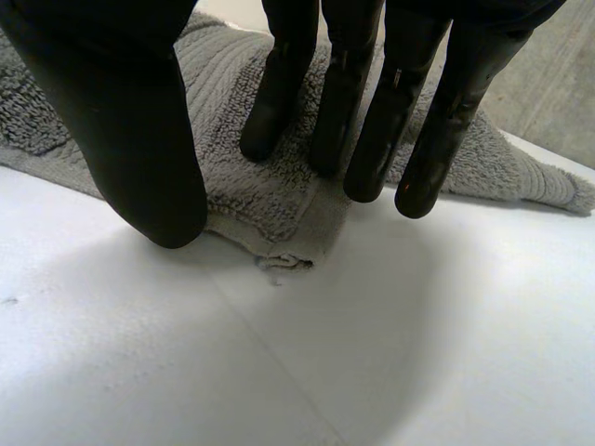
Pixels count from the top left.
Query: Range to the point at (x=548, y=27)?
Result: approximately 47.0 cm
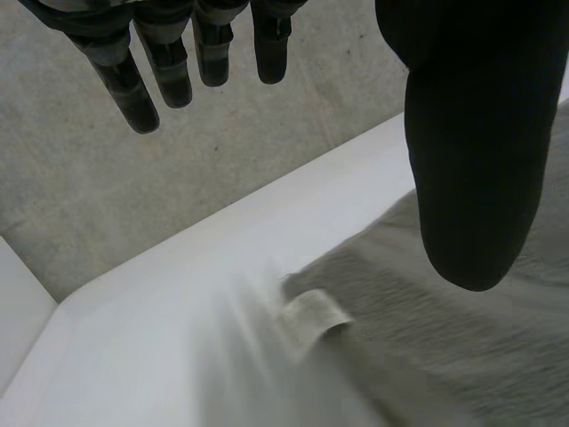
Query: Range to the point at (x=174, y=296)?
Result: approximately 40.5 cm
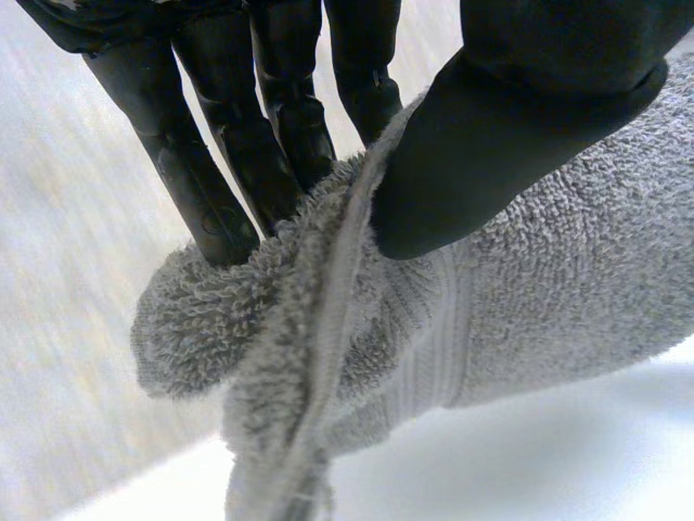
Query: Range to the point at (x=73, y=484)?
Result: approximately 52.3 cm
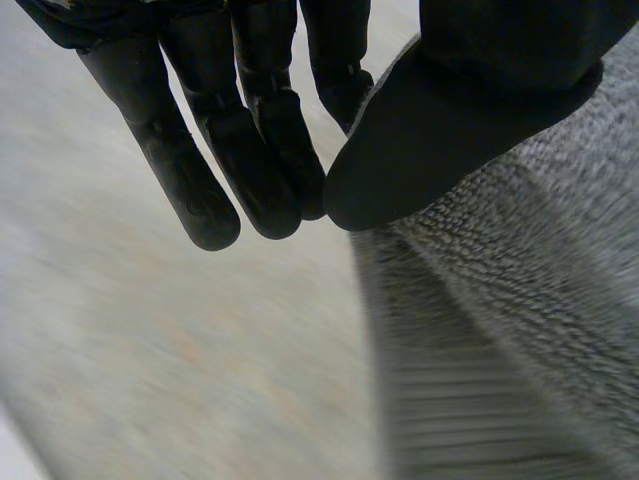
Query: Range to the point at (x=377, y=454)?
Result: approximately 47.6 cm
